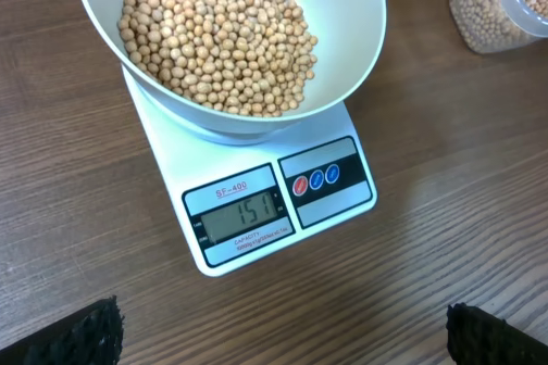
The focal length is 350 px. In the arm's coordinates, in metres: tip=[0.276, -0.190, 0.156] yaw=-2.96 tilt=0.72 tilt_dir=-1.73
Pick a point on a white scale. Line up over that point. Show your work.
White scale: at (262, 193)
Going straight down, the gripper lands at: (225, 291)
Error right in the image ≈ 0.021 m
Error up in the image ≈ 0.069 m
Image right, in the arm's axes = (cos(yaw), sin(yaw)) = (cos(-2.96), sin(-2.96)) = (-0.984, -0.181)
Image up, in the arm's axes = (-sin(yaw), cos(yaw)) = (0.181, -0.984)
Move = error right · image right + error up · image up = 0.021 · (-0.984, -0.181) + 0.069 · (0.181, -0.984) = (-0.008, -0.072) m
Target = tip + move = (0.276, -0.190) + (-0.008, -0.072) = (0.268, -0.262) m
Length of the move = √((-0.008)² + (-0.072)²) = 0.072 m
Lined up before moving (within 0.02 m)? 0.072 ≥ 0.02, so no
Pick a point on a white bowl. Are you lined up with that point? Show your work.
White bowl: at (347, 22)
Going straight down, the gripper lands at: (225, 291)
Error right in the image ≈ 0.065 m
Error up in the image ≈ 0.179 m
Image right, in the arm's axes = (cos(yaw), sin(yaw)) = (cos(-2.96), sin(-2.96)) = (-0.984, -0.181)
Image up, in the arm's axes = (-sin(yaw), cos(yaw)) = (0.181, -0.984)
Move = error right · image right + error up · image up = 0.065 · (-0.984, -0.181) + 0.179 · (0.181, -0.984) = (-0.032, -0.188) m
Target = tip + move = (0.276, -0.190) + (-0.032, -0.188) = (0.244, -0.378) m
Length of the move = √((-0.032)² + (-0.188)²) = 0.191 m
Lined up (within 0.02 m)? 0.191 ≥ 0.02, so no
